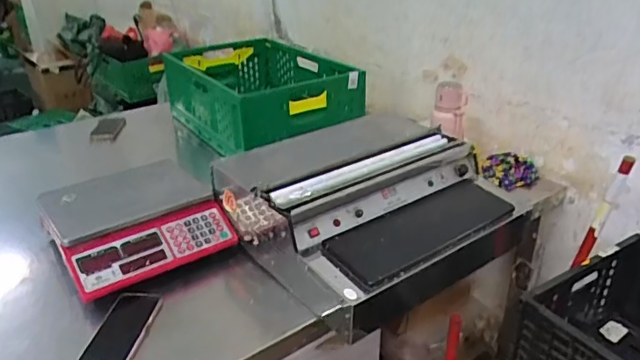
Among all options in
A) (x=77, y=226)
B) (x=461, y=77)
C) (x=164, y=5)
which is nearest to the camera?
(x=77, y=226)

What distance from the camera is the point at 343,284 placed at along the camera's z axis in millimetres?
829

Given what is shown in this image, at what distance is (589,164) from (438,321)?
58.8 cm

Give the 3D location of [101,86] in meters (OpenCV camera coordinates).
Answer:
(-1.151, -0.493, 2.721)

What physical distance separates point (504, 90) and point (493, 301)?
24.55 inches

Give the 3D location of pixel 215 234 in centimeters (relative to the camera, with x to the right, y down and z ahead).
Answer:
(-20.3, 10.5, 100.6)

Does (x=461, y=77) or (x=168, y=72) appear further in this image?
(x=168, y=72)

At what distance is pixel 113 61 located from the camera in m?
2.396

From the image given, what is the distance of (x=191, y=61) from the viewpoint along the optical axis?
5.315 feet

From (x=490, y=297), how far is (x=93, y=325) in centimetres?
100.9

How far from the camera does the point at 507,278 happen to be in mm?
1370

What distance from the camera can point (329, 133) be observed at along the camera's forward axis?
106.0 cm

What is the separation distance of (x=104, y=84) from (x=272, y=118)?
5.863 ft

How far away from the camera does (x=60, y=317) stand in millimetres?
878

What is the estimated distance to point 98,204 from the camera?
105.3cm

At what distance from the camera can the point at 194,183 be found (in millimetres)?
1168

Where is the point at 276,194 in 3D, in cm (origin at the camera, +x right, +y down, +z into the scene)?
(-7.4, 2.5, 88.1)

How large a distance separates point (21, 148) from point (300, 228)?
4.171 ft

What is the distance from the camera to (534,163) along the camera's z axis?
1.137 meters

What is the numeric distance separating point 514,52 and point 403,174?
382 mm

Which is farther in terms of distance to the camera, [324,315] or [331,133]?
[331,133]

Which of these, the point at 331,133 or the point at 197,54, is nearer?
the point at 331,133

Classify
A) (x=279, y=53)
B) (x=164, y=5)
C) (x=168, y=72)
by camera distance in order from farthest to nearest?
(x=164, y=5) > (x=168, y=72) > (x=279, y=53)
